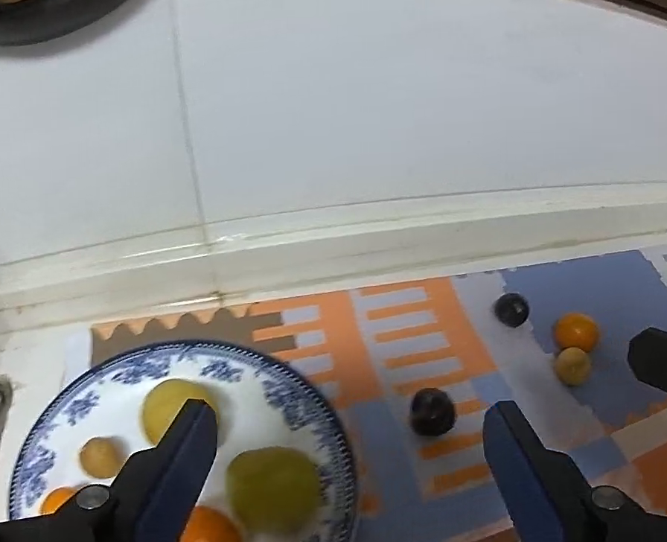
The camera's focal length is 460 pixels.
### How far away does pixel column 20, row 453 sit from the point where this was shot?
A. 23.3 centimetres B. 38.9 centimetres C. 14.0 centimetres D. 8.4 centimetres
A

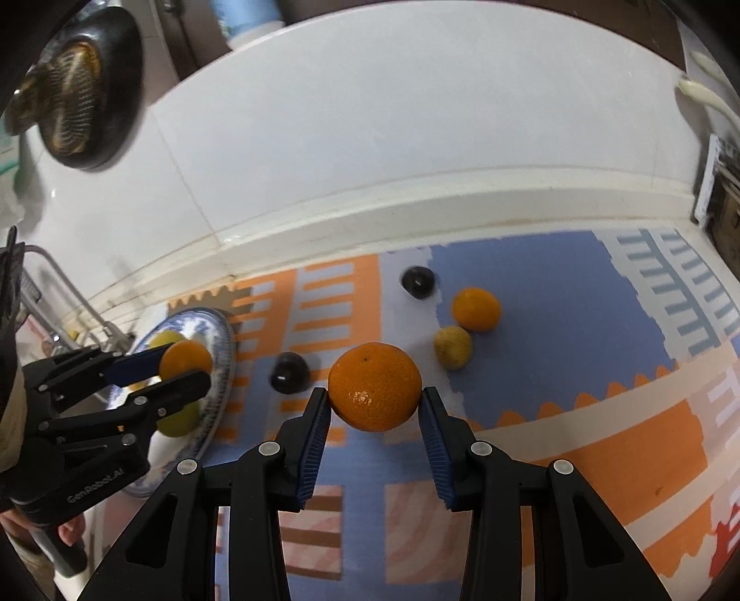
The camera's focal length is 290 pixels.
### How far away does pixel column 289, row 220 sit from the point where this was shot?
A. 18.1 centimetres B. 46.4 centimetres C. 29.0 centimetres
C

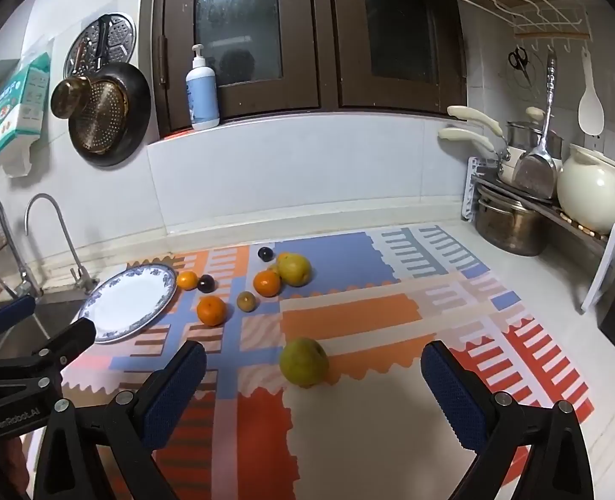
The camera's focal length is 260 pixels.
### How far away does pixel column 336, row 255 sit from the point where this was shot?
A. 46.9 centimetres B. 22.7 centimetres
A

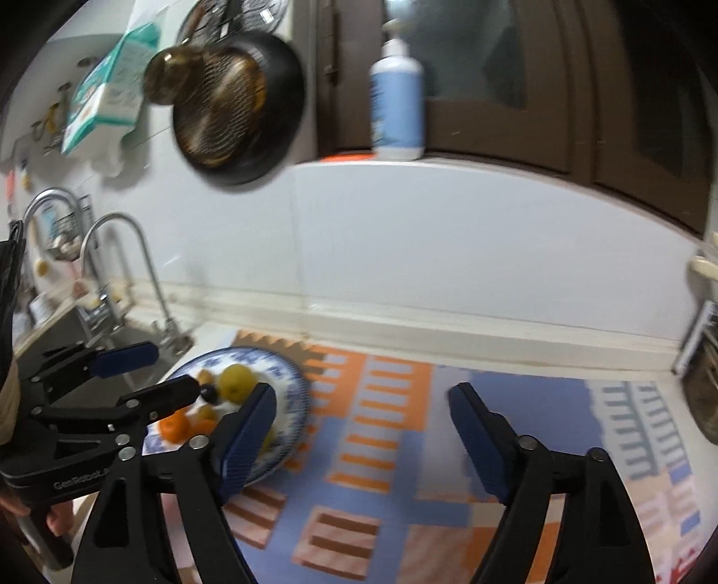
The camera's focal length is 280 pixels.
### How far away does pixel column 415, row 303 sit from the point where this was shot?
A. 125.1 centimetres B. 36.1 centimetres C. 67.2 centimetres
B

